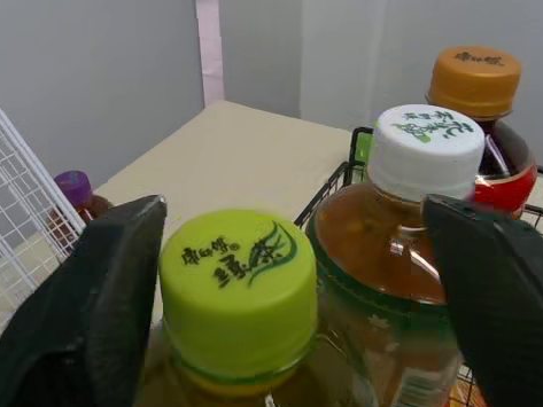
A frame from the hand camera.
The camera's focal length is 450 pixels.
Q: Width across the white cap at (429, 147), please.
A: ~2.6cm.
Q: What would you say the width of the lime-green screw cap at (238, 268) is?
A: ~2.6cm.
